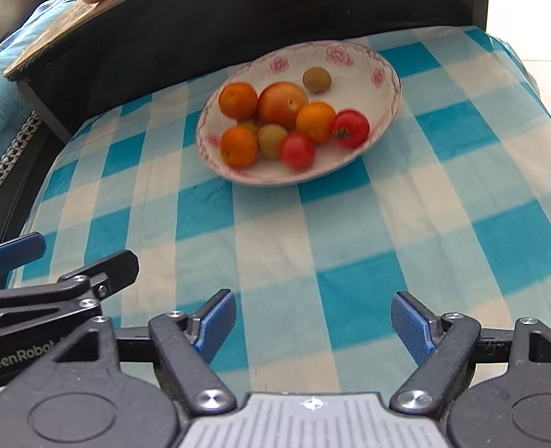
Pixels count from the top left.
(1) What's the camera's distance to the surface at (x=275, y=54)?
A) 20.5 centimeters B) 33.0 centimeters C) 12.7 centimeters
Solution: B) 33.0 centimeters
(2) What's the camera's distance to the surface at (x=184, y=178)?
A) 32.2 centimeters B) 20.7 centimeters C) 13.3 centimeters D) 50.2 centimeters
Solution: A) 32.2 centimeters
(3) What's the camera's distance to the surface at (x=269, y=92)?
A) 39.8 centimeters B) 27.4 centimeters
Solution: B) 27.4 centimeters
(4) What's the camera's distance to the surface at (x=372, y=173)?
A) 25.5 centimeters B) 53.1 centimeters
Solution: A) 25.5 centimeters
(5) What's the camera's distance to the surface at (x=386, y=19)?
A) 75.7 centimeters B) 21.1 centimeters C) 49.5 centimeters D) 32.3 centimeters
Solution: D) 32.3 centimeters
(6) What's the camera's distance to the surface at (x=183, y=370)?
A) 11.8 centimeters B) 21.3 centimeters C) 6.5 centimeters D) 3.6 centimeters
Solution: C) 6.5 centimeters
